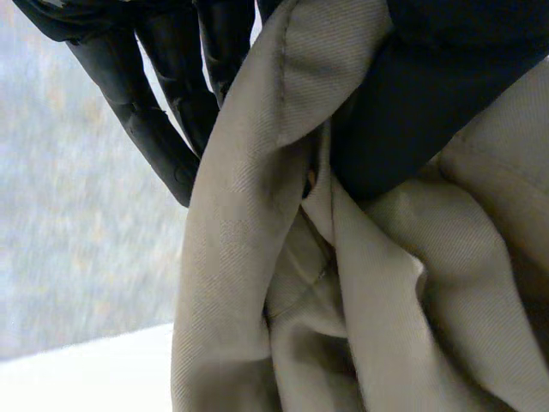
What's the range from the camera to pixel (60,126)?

about 53.9 cm

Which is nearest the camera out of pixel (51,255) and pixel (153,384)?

pixel (153,384)

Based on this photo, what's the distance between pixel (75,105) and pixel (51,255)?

about 25.2 cm

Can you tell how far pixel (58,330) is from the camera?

about 57.7 cm

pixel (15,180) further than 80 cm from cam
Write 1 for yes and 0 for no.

0

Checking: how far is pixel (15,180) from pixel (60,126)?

about 11.1 cm

